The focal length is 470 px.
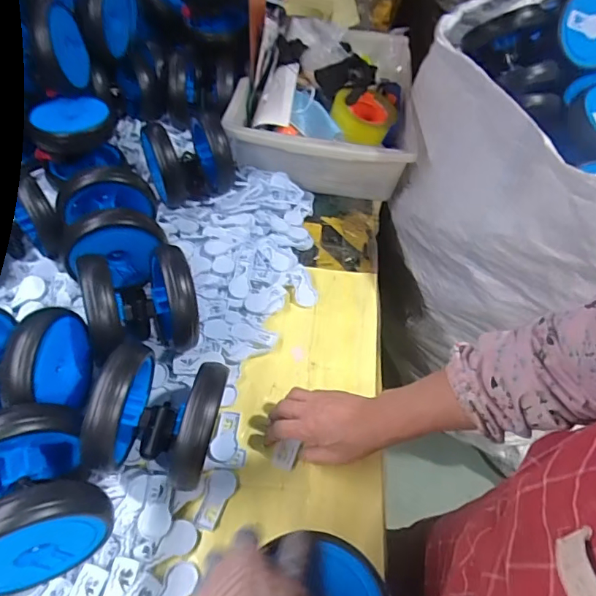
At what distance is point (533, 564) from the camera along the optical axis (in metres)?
0.252

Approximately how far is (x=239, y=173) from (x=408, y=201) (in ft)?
1.021

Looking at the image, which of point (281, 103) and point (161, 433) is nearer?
point (161, 433)

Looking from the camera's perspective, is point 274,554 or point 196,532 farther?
point 196,532

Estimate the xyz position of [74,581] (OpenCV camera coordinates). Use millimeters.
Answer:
(-218, 275, 461)

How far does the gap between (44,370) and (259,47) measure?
71.4cm

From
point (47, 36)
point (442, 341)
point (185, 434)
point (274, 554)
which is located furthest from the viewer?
point (442, 341)

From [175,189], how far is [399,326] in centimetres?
57.1

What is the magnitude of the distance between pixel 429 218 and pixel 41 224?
592 millimetres

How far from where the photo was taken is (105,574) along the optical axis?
0.462 m

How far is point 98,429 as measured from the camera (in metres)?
0.468

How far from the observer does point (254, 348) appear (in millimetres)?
654

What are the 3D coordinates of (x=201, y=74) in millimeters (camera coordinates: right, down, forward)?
(-202, -470, 997)

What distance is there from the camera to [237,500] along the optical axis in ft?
1.766

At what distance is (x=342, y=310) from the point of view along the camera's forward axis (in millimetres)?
716

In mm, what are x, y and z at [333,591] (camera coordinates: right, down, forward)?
(29, 241, 389)

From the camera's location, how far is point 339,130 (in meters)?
0.832

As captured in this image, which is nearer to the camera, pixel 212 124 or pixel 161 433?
pixel 161 433

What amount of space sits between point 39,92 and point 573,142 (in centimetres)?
84.2

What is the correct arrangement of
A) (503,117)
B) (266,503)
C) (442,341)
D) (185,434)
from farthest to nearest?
(442,341)
(503,117)
(266,503)
(185,434)

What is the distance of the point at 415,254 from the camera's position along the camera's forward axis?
0.881m

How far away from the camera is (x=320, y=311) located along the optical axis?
2.341ft

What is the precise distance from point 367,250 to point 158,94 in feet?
1.640
